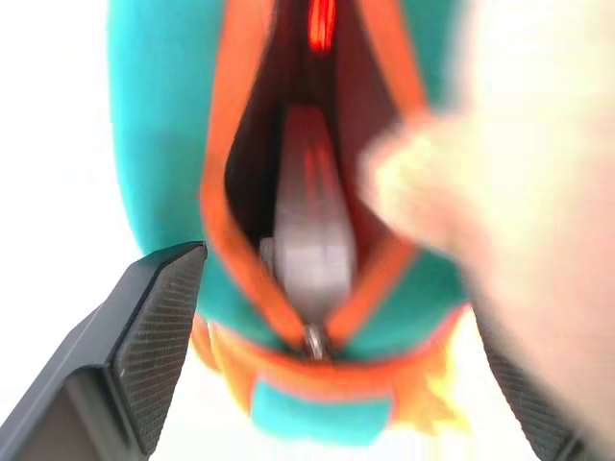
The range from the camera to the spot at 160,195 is 3.8 inches.
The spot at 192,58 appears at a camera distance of 3.1 inches.
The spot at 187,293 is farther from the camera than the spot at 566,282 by 1.0 inches.
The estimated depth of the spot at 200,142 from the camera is 3.5 inches.
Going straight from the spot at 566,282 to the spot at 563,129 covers 1.4 inches.
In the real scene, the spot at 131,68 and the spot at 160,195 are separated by 1.2 inches, point to point.
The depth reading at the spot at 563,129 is 3.1 inches.
